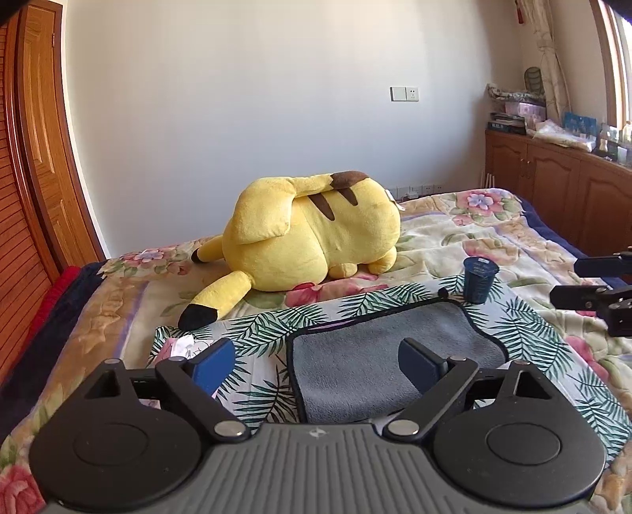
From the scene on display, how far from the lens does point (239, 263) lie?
54.3 centimetres

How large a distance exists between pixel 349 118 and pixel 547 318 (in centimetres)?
132.2

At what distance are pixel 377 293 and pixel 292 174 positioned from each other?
1.13 metres

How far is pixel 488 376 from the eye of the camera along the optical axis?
85 mm

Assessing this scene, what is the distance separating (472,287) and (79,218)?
176.5 centimetres

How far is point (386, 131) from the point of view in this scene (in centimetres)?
142.5

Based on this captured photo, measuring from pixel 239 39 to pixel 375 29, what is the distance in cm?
70.4

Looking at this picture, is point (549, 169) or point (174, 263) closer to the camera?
point (174, 263)

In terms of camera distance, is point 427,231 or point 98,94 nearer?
point 427,231

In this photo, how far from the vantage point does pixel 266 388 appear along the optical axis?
1.189ft

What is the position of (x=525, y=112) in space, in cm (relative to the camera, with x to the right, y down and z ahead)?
(115.2, -89.5, 115.2)

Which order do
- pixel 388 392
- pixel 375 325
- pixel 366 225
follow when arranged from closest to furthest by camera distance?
pixel 388 392
pixel 375 325
pixel 366 225

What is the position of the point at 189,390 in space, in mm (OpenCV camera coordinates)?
(-37, 34, 74)

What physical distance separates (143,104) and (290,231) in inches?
51.23

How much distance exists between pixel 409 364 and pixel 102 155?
5.823ft

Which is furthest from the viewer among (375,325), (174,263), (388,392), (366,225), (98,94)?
(98,94)

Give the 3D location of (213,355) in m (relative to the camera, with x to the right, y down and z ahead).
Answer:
(-0.045, 0.035, 0.117)

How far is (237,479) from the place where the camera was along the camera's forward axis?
0.04m

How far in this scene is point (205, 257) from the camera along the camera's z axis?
0.69 meters

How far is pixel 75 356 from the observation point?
392 mm

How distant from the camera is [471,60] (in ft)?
4.03

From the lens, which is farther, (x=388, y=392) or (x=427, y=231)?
(x=427, y=231)

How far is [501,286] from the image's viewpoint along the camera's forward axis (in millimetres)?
492
